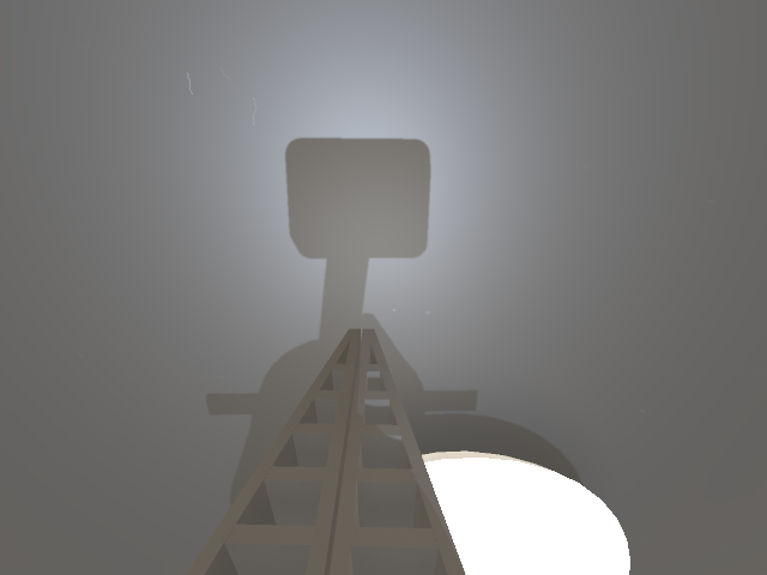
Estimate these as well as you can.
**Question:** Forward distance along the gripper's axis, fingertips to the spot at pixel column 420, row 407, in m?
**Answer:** About 0.016 meters, forward only.

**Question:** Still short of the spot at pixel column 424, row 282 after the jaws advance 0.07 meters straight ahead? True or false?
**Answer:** false

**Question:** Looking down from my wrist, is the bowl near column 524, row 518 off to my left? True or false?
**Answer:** false

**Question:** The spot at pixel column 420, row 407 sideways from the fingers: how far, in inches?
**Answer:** 1.1 inches to the right, more or less.

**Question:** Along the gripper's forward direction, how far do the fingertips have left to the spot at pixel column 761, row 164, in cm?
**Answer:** It's 4.8 centimeters.

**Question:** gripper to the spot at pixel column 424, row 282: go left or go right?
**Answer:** Looks like right.

